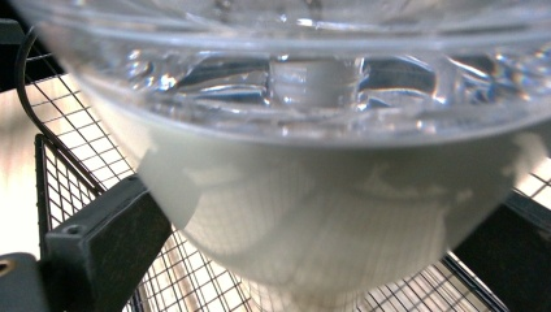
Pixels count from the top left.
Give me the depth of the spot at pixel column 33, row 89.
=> ~390 mm
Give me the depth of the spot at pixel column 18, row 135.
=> ~329 mm
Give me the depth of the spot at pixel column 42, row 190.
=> ~145 mm
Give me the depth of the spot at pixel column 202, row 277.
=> ~212 mm
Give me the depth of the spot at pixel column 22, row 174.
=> ~290 mm
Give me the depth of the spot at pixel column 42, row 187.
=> ~147 mm
